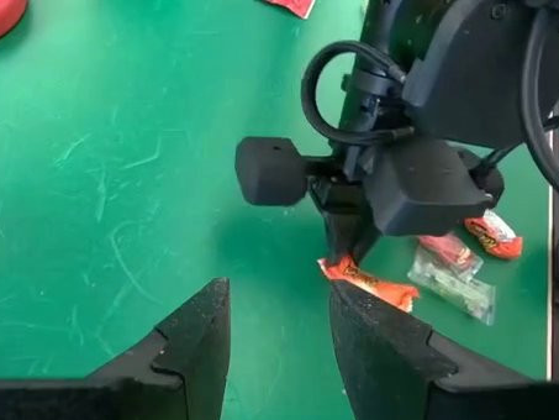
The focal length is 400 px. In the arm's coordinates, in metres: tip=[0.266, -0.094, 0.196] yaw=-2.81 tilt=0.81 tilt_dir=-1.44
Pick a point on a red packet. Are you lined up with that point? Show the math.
Red packet: at (402, 294)
Where the gripper would land if it went straight down: (203, 368)
Error right in the image: about 0.155 m
Error up in the image: about 0.057 m
Image right, in the arm's axes = (cos(yaw), sin(yaw)) = (cos(-2.81), sin(-2.81)) = (-0.946, -0.326)
Image up, in the arm's axes = (-sin(yaw), cos(yaw)) = (0.326, -0.946)
Move = error right * image right + error up * image up = 0.155 * (-0.946, -0.326) + 0.057 * (0.326, -0.946) = (-0.128, -0.104) m
Target = tip + move = (0.266, -0.094) + (-0.128, -0.104) = (0.138, -0.198) m
Distance to move = sqrt((-0.128)^2 + (-0.104)^2) = 0.165 m
Lined up (within 0.02 m)? 0.165 >= 0.02, so no
